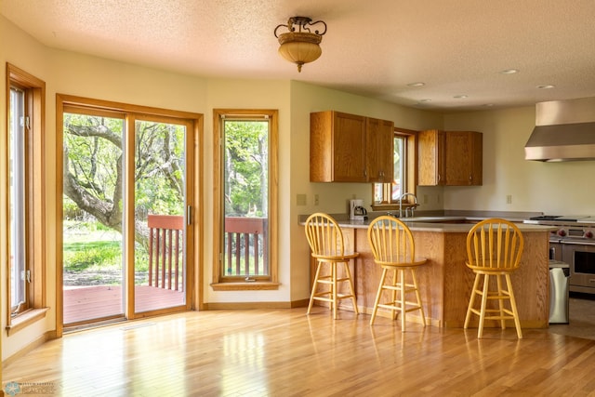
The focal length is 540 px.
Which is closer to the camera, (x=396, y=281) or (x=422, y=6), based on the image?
(x=422, y=6)

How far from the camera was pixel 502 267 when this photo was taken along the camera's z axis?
4.26 m

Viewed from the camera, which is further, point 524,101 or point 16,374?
point 524,101

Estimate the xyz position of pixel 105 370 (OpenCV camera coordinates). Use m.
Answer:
(-1.24, 1.11, 3.46)

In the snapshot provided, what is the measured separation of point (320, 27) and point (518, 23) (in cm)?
136

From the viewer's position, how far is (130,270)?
4.94 metres

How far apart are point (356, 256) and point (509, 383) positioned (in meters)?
2.11

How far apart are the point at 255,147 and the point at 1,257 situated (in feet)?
8.82

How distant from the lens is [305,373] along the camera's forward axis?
3.41 metres

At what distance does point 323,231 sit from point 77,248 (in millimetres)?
2226

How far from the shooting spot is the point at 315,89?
18.9ft

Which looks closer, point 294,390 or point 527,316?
point 294,390

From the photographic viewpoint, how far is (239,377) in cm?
331

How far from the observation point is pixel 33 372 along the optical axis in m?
3.45

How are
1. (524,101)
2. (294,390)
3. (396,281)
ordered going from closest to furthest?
(294,390)
(396,281)
(524,101)

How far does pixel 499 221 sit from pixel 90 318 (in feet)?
11.6

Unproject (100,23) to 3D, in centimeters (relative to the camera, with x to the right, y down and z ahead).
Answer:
(-135, -120, 369)

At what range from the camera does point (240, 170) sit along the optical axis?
5.53 m

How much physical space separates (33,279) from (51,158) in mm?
964

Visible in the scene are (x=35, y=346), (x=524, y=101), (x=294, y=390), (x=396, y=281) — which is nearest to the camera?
(x=294, y=390)

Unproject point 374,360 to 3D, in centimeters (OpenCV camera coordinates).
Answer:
(53, 111, 370)

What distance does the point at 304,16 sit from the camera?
3.51m

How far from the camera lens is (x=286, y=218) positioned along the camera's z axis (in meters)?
5.49
